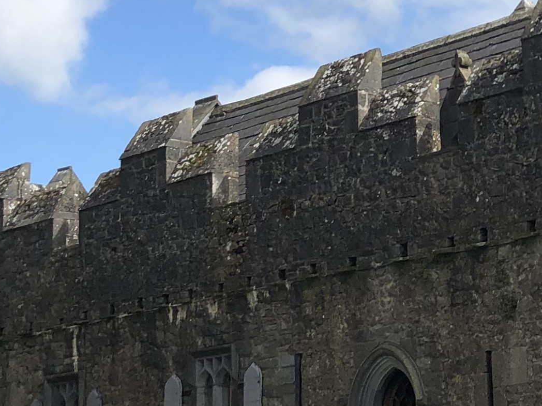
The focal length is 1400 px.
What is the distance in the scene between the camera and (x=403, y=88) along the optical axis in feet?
55.0

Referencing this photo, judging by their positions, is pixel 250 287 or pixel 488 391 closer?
pixel 488 391

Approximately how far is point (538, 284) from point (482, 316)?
759 millimetres

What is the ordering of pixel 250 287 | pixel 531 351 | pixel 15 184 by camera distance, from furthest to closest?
pixel 15 184
pixel 250 287
pixel 531 351

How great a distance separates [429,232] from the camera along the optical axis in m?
15.7

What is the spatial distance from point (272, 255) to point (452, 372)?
125 inches

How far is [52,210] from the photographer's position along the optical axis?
2060 centimetres

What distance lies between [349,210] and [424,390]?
2460 mm

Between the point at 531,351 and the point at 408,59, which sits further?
the point at 408,59

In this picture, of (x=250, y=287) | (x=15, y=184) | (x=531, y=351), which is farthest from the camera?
(x=15, y=184)

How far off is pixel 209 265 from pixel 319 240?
6.26 feet

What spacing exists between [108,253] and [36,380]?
7.43ft

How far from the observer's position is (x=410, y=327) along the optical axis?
15689 millimetres

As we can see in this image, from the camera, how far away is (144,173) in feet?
63.6

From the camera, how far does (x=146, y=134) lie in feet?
65.0

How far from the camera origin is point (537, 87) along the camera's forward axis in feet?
49.3

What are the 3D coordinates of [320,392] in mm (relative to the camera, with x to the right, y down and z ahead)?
(591, 2269, 16601)

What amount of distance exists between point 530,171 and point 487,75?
1411mm

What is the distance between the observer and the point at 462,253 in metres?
15.4

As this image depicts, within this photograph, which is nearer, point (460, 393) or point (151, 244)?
point (460, 393)

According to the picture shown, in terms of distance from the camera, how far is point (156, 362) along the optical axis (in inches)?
729

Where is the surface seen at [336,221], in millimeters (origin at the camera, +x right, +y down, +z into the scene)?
(788, 223, 16759)

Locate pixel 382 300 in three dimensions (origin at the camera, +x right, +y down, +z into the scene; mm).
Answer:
(1283, 1129, 16083)
